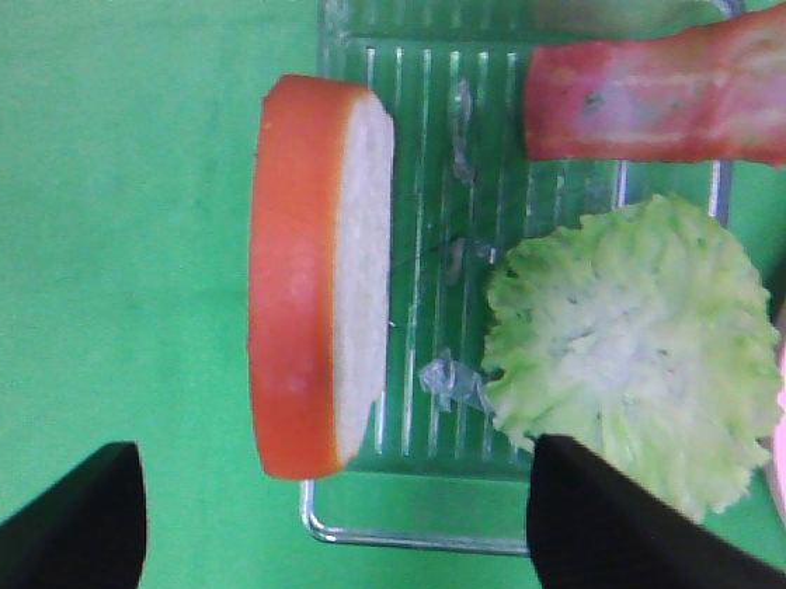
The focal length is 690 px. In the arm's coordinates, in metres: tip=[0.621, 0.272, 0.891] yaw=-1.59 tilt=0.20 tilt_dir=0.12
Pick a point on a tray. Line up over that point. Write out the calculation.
Tray: pixel (435, 480)
Going straight down, the gripper lands at: (334, 426)
Offset right in the picture ≈ 0.042 m
Offset up in the picture ≈ -0.067 m
Picture right, in the arm's axes = (cos(yaw), sin(yaw)) = (cos(-1.59), sin(-1.59)) = (-0.019, -1.000)
Picture up, in the arm's axes = (-sin(yaw), cos(yaw)) = (1.000, -0.019)
Move = offset right × picture right + offset up × picture up = 0.042 × (-0.019, -1.000) + (-0.067) × (1.000, -0.019) = (-0.068, -0.041) m
Goal = tip + move = (0.621, 0.272) + (-0.068, -0.041) = (0.553, 0.231) m
Distance to move = √((-0.068)² + (-0.041)²) = 0.079 m
Lined up to begin with (within 0.02 m)? 0.079 ≥ 0.02, so no
